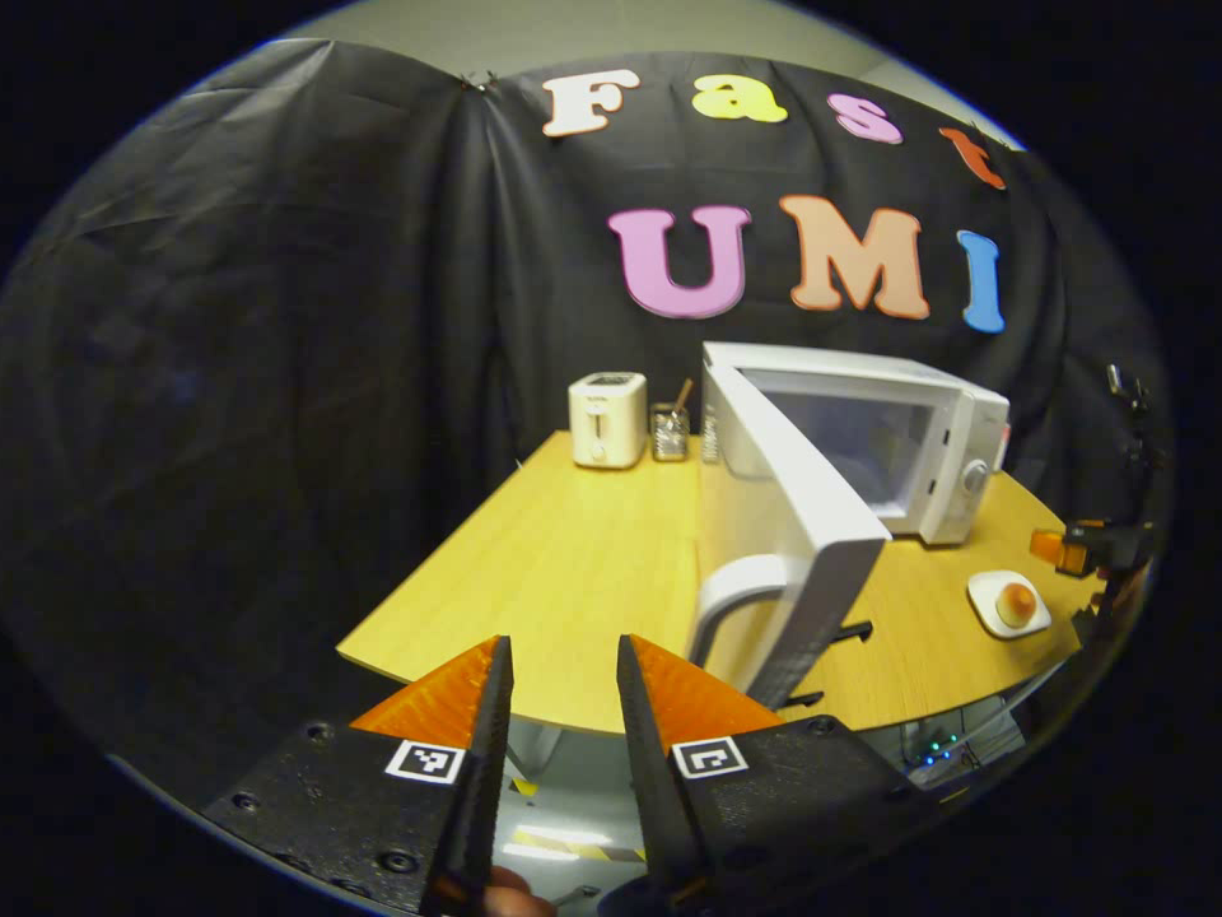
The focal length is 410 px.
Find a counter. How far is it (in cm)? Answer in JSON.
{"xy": [537, 573], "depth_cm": 44.6}
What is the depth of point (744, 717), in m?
0.08
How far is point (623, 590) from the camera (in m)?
0.41
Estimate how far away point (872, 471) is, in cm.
50.5
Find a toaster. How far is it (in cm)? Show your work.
Pixel: (607, 419)
Endpoints: (569, 420), (646, 420)
Size in the image = 646 - 569 = 77 px
Actual size ≈ 13.8 cm
Depth = focal length × actual size / size in the image = 410 × 13.8 / 77 = 73.5 cm
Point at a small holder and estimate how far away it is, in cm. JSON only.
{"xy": [668, 431], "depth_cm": 75.9}
